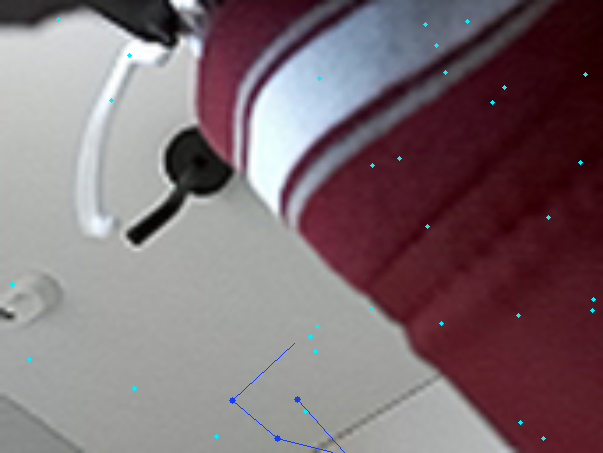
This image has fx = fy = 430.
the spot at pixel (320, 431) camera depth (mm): 369
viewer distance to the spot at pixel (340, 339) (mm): 331
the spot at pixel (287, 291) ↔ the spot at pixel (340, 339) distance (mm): 54
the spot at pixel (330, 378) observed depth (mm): 343
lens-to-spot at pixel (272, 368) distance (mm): 345
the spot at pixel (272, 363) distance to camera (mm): 344
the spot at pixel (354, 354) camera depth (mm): 336
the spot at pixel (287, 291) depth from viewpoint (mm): 330
